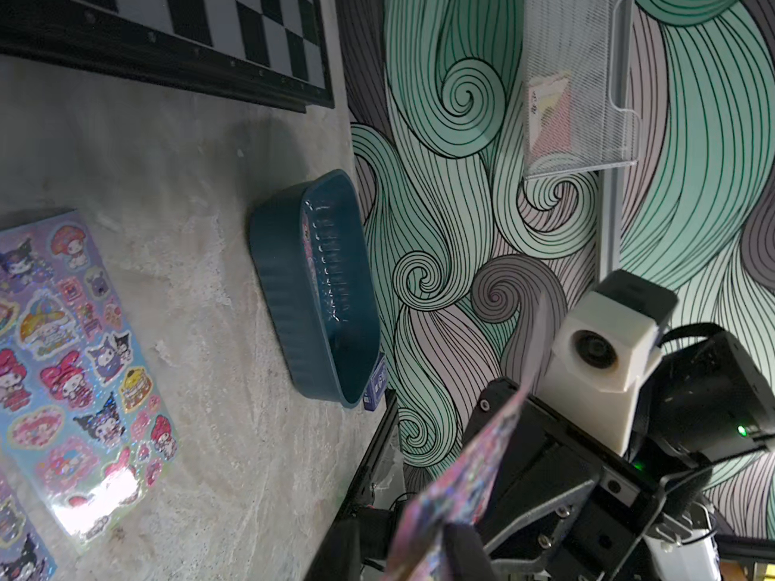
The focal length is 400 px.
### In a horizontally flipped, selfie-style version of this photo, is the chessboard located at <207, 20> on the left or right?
Right

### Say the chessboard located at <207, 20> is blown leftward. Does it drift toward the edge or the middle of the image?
The edge

